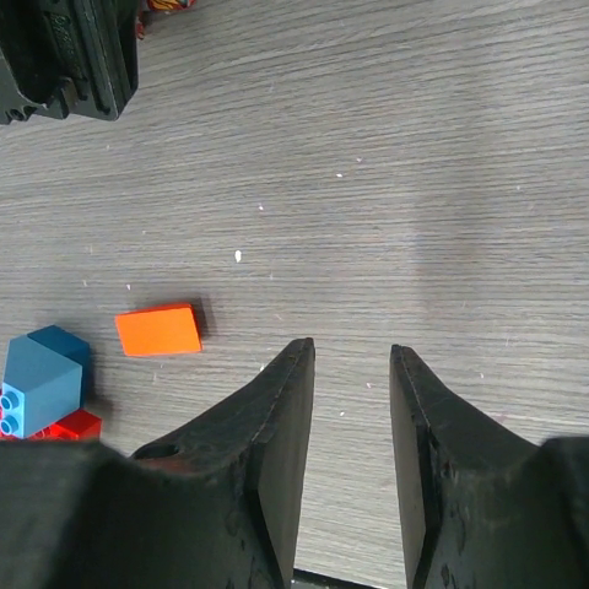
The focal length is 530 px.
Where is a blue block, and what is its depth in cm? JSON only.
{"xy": [39, 399], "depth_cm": 29.0}
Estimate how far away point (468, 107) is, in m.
0.214
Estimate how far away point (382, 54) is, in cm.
22.1
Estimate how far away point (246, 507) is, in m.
0.066
